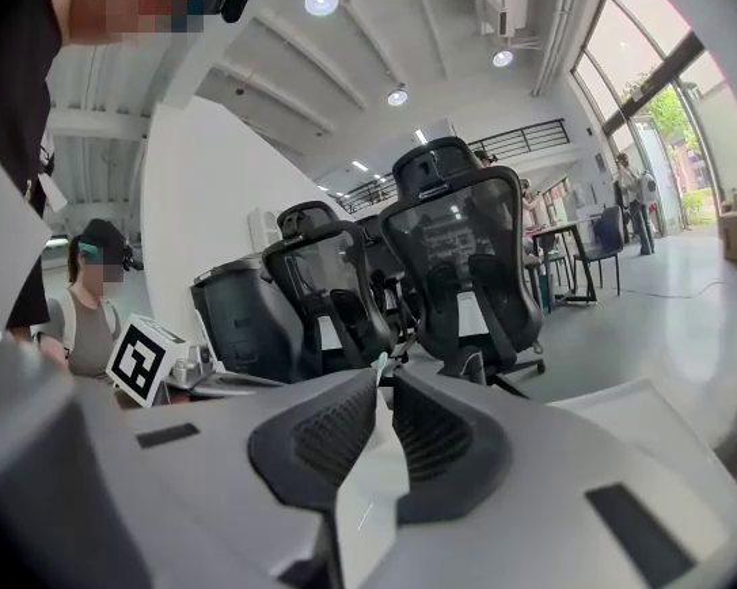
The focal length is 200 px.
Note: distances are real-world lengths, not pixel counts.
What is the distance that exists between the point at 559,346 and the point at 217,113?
4.812m

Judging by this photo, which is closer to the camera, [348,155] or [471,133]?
[471,133]

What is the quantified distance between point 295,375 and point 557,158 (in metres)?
7.287

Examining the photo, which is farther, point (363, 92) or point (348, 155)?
point (348, 155)

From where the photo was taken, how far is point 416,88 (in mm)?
4212

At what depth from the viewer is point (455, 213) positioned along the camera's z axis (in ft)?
1.979

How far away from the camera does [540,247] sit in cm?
161.7

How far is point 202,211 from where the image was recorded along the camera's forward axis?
172.0 cm

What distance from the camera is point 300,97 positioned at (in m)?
4.223

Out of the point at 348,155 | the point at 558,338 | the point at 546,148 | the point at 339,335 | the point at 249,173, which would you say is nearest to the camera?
the point at 339,335

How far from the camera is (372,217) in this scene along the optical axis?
1.257 meters

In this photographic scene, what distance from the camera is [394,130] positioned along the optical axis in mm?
5060

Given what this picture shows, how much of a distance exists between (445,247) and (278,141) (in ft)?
24.683

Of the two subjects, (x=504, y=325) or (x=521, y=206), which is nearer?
(x=521, y=206)

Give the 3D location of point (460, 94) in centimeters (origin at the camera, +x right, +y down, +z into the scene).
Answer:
(255.4, -565.9, 392.2)

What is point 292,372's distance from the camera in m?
1.115

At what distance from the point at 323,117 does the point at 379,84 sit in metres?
2.010

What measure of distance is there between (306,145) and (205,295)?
282.54 inches

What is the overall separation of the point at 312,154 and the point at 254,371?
24.127ft

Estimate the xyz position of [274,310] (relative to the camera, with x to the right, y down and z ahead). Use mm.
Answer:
(-512, 91, 1090)

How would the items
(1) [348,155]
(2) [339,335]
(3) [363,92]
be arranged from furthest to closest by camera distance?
(1) [348,155], (3) [363,92], (2) [339,335]

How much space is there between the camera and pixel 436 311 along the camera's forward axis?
31.95 inches

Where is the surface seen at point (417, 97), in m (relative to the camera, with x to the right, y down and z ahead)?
(1.343, -5.748, 4.344)
